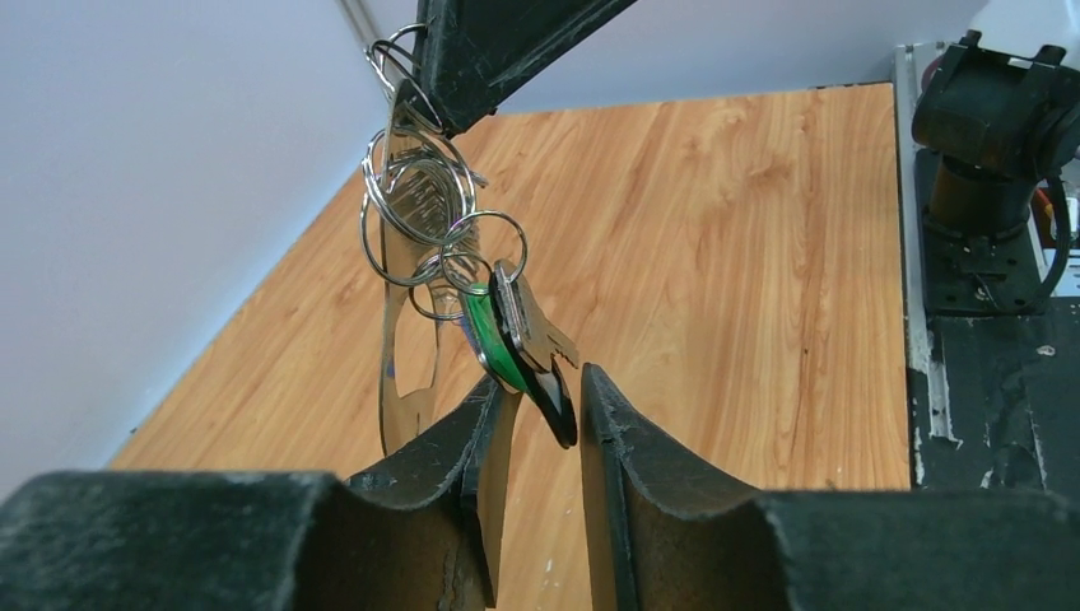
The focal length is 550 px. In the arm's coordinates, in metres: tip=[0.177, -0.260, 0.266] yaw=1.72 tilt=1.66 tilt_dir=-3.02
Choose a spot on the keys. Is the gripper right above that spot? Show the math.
Keys: at (510, 325)
Spot straight below the gripper: (544, 374)
Error right in the picture ≈ -0.002 m
Error up in the picture ≈ 0.000 m
Picture right, in the arm's axes = (cos(yaw), sin(yaw)) = (cos(1.72), sin(1.72)) = (-0.149, 0.989)
Picture up, in the arm's axes = (-sin(yaw), cos(yaw)) = (-0.989, -0.149)
Move = error right × picture right + error up × picture up = -0.002 × (-0.149, 0.989) + 0.000 × (-0.989, -0.149) = (0.000, -0.002) m
New position = tip + move = (0.177, -0.260) + (0.000, -0.002) = (0.177, -0.262) m
Length of the move = √(0.000² + (-0.002)²) = 0.002 m
Lined up (within 0.02 m)? 0.002 < 0.02, so yes
